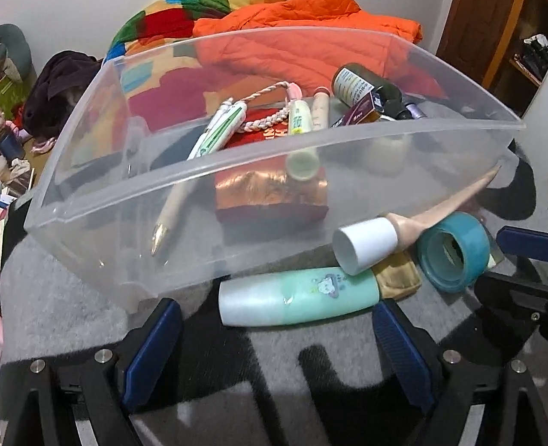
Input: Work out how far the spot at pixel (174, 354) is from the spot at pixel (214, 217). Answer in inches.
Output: Roughly 2.7 inches.
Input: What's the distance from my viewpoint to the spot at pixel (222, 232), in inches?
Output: Close to 3.8 inches.
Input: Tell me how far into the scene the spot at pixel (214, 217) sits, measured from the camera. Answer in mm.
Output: Looks like 88 millimetres.
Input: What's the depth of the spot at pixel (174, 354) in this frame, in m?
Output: About 0.103 metres from the camera.
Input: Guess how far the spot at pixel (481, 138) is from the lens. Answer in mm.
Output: It's 100 millimetres away.
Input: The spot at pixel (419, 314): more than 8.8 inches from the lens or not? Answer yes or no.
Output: No.
